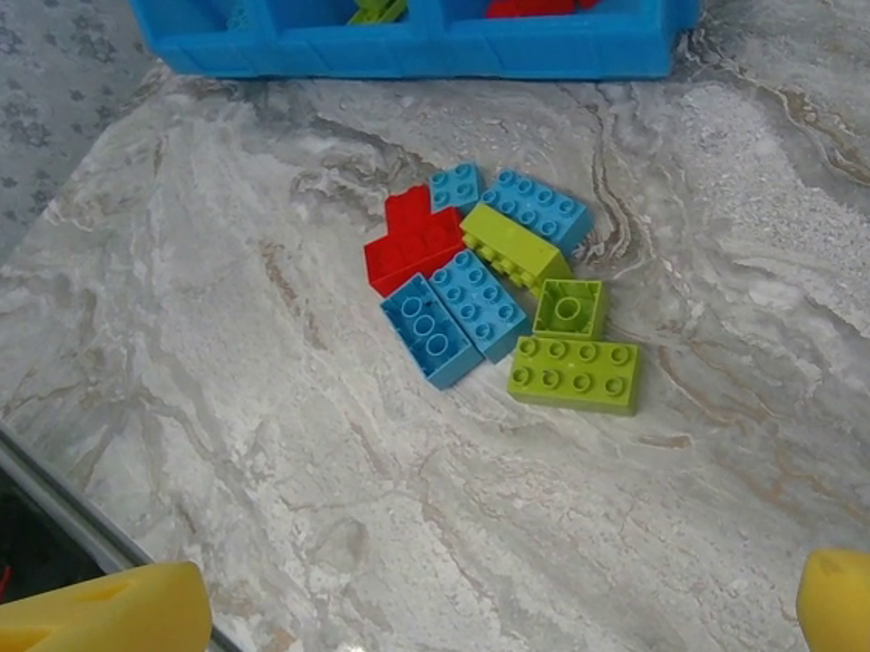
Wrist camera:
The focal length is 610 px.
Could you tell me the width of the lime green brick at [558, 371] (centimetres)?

roughly 3.3 cm

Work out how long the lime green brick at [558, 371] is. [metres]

roughly 0.064 m

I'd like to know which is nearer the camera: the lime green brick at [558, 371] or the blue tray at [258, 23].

the lime green brick

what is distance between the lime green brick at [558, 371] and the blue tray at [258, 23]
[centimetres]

roughly 36.4 cm

